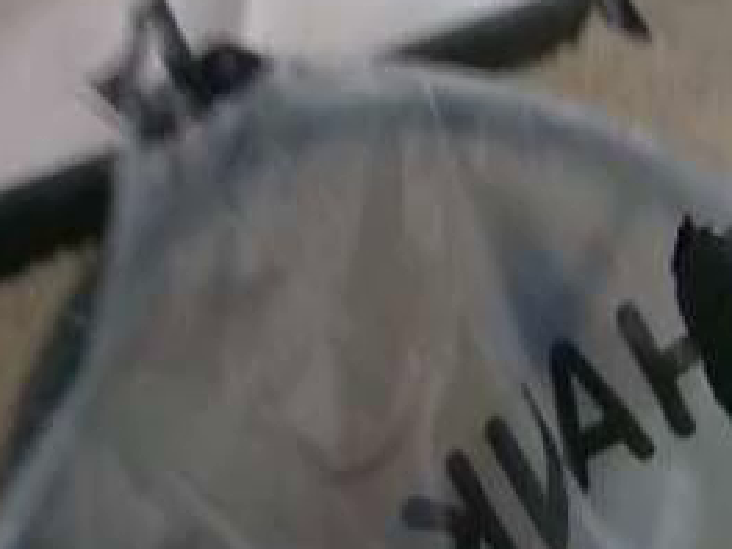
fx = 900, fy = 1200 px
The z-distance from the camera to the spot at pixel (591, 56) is seven hundred fifty-eight millimetres.
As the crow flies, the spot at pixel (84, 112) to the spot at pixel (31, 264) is seventy-six millimetres.
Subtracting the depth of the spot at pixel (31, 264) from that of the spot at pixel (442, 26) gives one hundred forty-nine millimetres.
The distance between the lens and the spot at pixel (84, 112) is four hundred forty-two millimetres.
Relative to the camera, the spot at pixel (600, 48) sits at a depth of seven hundred sixty-eight millimetres.
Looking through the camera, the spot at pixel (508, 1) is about six hundred sixty-one millimetres away.
